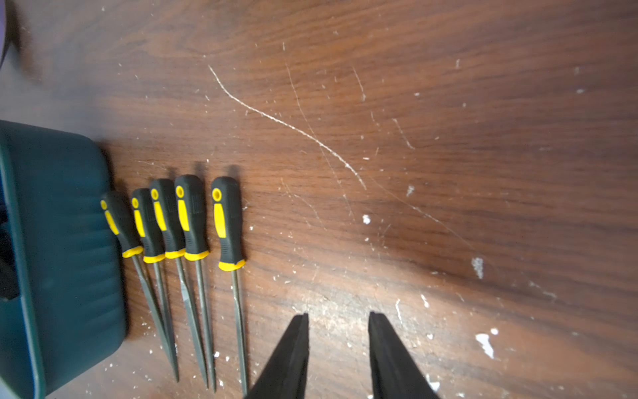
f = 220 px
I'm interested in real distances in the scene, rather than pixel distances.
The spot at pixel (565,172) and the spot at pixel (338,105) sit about 0.108 m from each other.
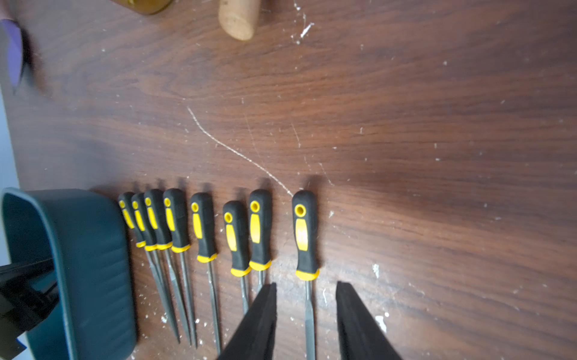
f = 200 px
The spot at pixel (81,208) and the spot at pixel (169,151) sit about 0.133 m from each other.
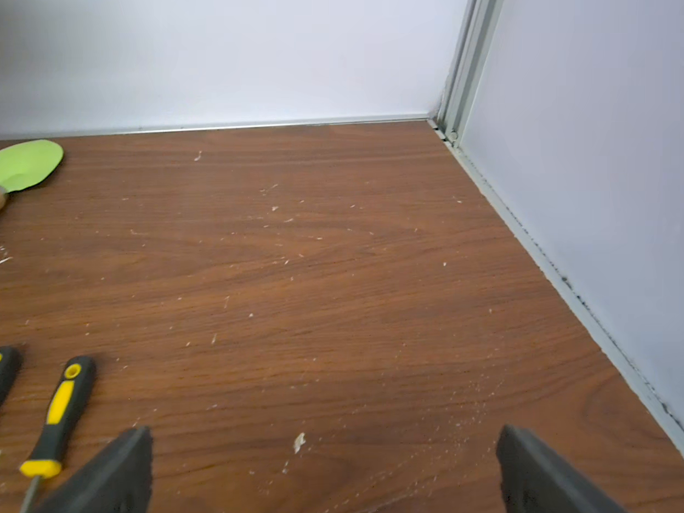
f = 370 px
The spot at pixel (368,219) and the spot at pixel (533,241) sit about 0.174 m from each other.
